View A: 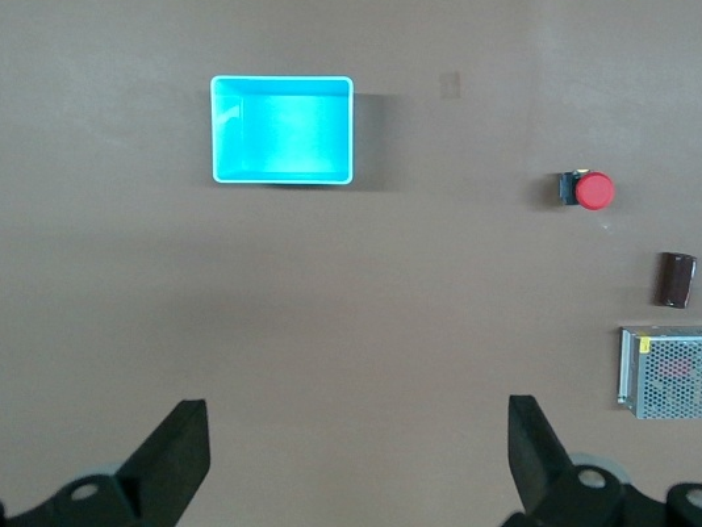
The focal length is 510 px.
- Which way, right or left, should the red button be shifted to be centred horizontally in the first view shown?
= left
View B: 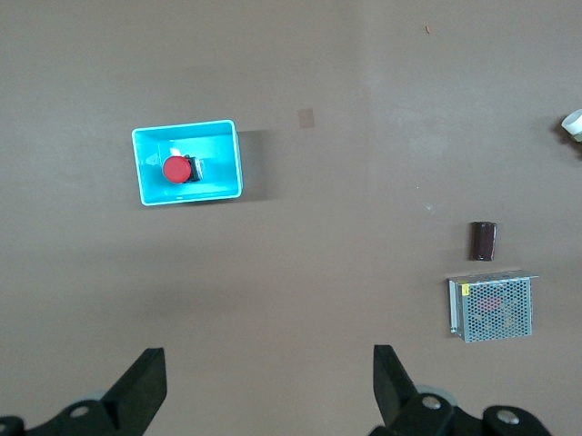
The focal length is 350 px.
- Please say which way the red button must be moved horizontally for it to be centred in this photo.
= right
